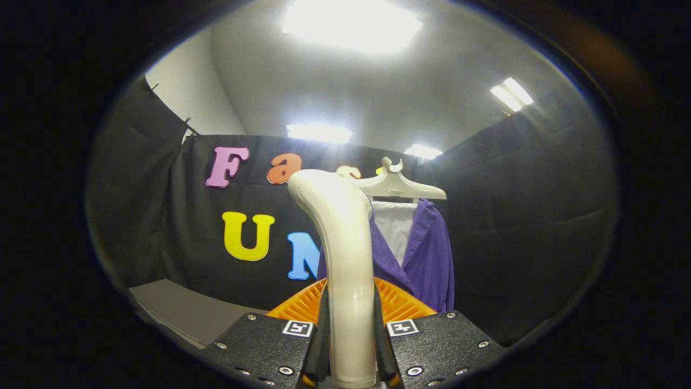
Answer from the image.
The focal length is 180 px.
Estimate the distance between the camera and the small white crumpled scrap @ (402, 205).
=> small white crumpled scrap not visible
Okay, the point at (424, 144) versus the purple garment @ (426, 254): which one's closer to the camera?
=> the purple garment @ (426, 254)
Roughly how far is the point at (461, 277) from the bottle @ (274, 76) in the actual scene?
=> not found
